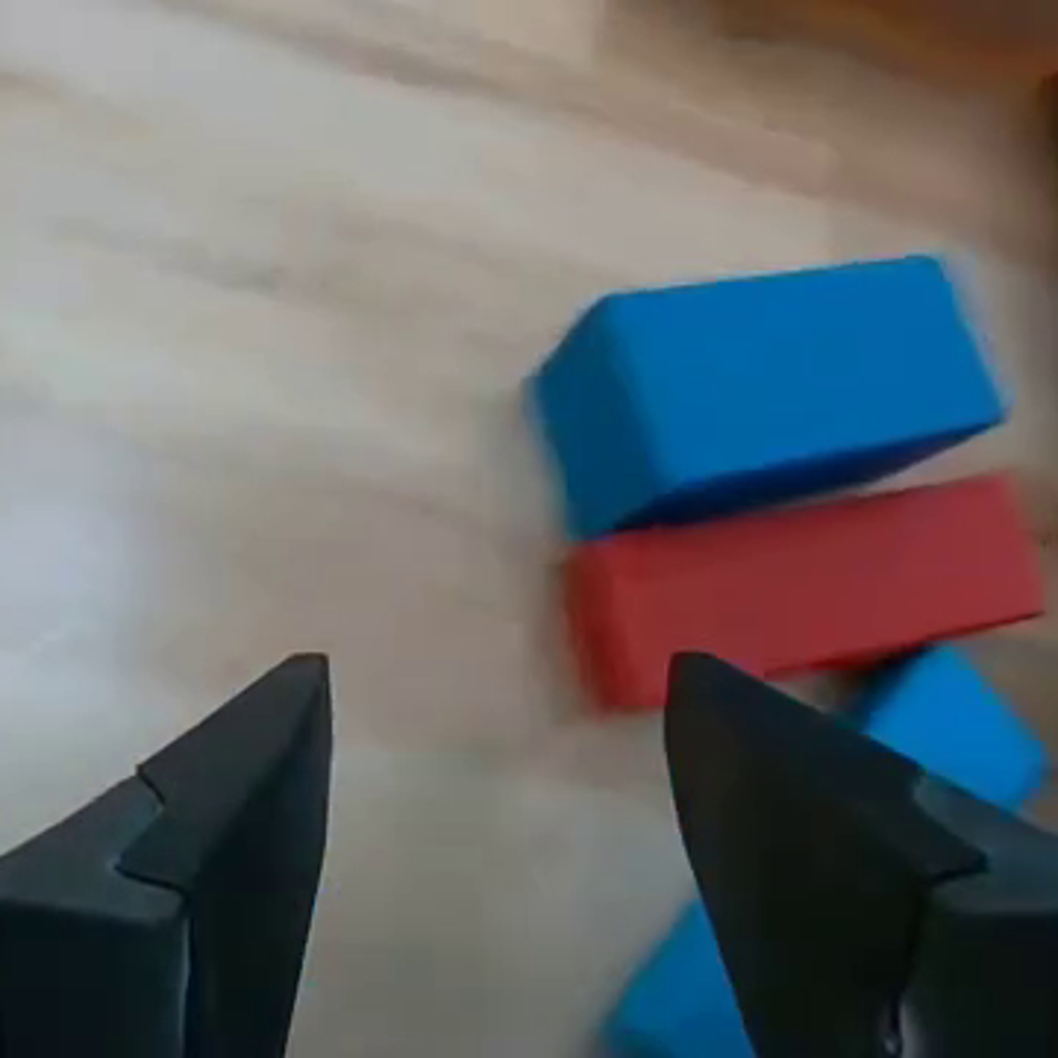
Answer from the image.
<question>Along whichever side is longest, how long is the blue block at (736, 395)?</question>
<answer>Approx. 6.4 cm</answer>
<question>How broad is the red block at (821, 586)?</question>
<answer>Approx. 2.4 cm</answer>
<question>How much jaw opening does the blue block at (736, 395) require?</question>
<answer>Approx. 3.1 cm</answer>
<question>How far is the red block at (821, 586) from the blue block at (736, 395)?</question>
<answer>Approx. 3.3 cm</answer>
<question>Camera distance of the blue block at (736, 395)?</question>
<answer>Approx. 13.0 cm</answer>
